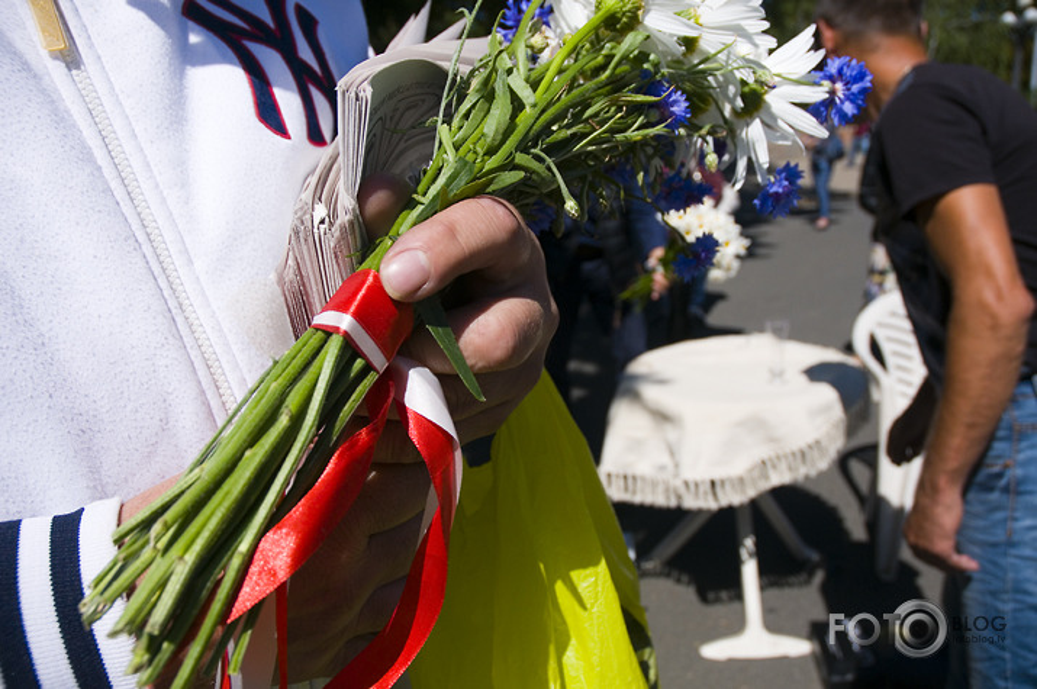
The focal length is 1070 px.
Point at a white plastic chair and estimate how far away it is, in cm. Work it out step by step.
Pixel: (891, 403)
Endpoints: (888, 293), (891, 578)
Size in the image = √((891 − 888)² + (578 − 293)²) = 285 px
True size ≈ 80.9 cm
Distance from the camera = focal length × true size ÷ size in the image = 1070 × 80.9 ÷ 285 = 303.7 cm
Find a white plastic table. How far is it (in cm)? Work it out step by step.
Pixel: (730, 447)
Endpoints: (704, 656), (744, 337)
Size in the image = √((744 − 704)² + (656 − 337)²) = 321 px
True size ≈ 81.1 cm
Distance from the camera = focal length × true size ÷ size in the image = 1070 × 81.1 ÷ 321 = 270.3 cm
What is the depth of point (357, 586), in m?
1.122
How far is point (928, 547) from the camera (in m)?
1.783
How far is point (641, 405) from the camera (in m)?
2.758
